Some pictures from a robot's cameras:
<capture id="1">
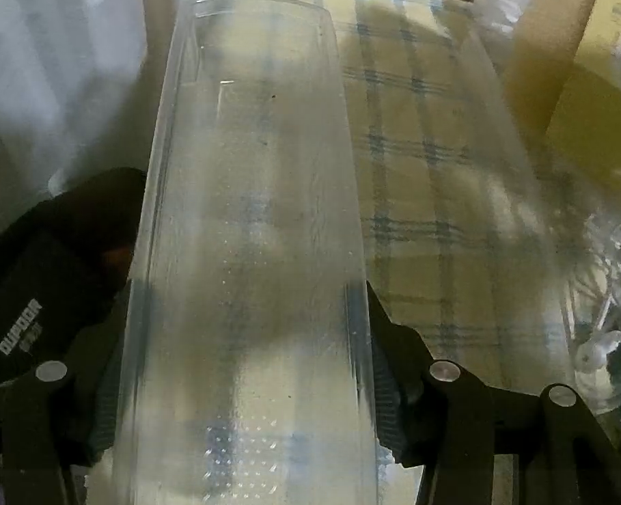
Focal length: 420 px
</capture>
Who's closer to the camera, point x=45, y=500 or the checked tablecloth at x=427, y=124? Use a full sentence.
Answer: In the comparison between point x=45, y=500 and the checked tablecloth at x=427, y=124, the closer to the camera is point x=45, y=500.
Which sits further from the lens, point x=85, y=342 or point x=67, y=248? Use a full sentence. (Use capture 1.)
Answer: Of point x=67, y=248 and point x=85, y=342, the more remote from the camera is point x=67, y=248.
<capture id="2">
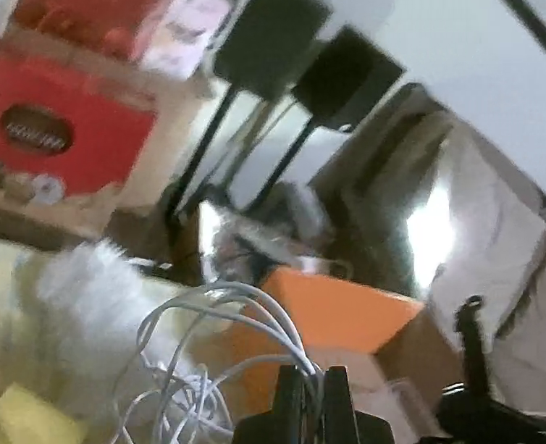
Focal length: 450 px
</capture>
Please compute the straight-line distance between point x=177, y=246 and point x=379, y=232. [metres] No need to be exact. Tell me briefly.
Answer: The distance separating point x=177, y=246 and point x=379, y=232 is roughly 0.46 m.
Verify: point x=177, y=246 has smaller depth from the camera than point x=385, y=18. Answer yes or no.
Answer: Yes
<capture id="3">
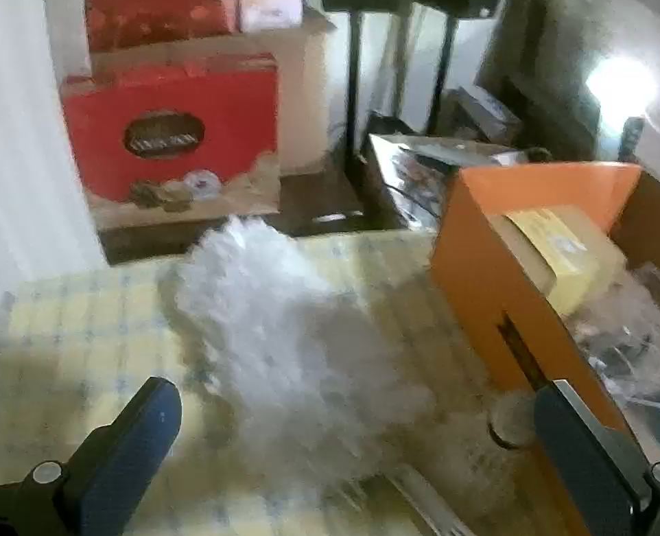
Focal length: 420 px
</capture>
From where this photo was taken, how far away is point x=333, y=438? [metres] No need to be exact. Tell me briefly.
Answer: The camera depth at point x=333, y=438 is 0.19 m.
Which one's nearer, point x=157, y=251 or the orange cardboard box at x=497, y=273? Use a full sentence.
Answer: Of point x=157, y=251 and the orange cardboard box at x=497, y=273, nearest the camera position is the orange cardboard box at x=497, y=273.
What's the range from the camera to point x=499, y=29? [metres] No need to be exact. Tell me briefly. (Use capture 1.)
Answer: Looking through the camera, point x=499, y=29 is about 0.22 m away.
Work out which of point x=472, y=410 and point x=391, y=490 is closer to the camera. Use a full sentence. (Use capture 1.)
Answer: Between point x=472, y=410 and point x=391, y=490, the lens is nearest to point x=472, y=410.
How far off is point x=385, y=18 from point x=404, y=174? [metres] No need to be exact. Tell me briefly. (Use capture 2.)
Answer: The distance from point x=404, y=174 to point x=385, y=18 is 0.42 m.
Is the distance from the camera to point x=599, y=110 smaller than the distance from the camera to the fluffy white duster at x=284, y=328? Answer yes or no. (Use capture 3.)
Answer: No
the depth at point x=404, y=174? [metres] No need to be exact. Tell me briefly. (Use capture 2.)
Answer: The camera is separated from point x=404, y=174 by 1.14 m.
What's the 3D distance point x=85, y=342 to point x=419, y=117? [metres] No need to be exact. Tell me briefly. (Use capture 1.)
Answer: Point x=85, y=342 and point x=419, y=117 are 0.19 m apart.
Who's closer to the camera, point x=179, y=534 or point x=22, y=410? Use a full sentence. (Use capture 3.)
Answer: Comparing how far point x=179, y=534 and point x=22, y=410 are from the camera, the nearer is point x=179, y=534.
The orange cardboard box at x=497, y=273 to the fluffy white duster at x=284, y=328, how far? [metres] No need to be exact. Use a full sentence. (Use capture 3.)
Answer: Measured point to point, the orange cardboard box at x=497, y=273 and the fluffy white duster at x=284, y=328 are 0.13 m apart.
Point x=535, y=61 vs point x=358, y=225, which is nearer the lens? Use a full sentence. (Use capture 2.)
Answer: Of point x=535, y=61 and point x=358, y=225, the lower depth value goes to point x=358, y=225.
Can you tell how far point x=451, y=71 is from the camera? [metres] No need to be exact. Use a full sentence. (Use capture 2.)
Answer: Seen from the camera, point x=451, y=71 lies at a depth of 1.19 m.
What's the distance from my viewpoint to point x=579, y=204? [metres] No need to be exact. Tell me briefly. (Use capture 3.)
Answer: The camera's distance to point x=579, y=204 comes out to 0.34 m.
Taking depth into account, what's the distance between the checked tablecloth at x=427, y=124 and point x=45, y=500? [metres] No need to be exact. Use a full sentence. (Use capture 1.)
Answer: The distance of the checked tablecloth at x=427, y=124 from point x=45, y=500 is about 0.22 m.
